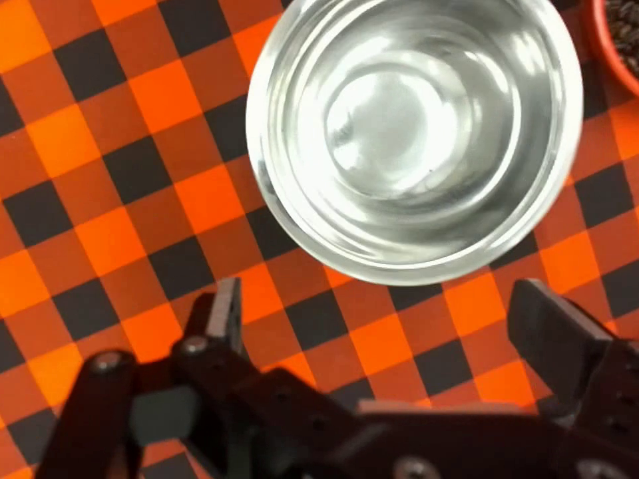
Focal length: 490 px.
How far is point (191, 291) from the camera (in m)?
0.377
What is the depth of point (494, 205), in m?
0.308
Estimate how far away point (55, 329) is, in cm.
38.0
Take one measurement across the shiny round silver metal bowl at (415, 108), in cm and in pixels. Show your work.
Actual size ≈ 19.1 cm
Opposite edges: (247, 142), (577, 142)
Size in pixels = 577 - 247 = 330 px
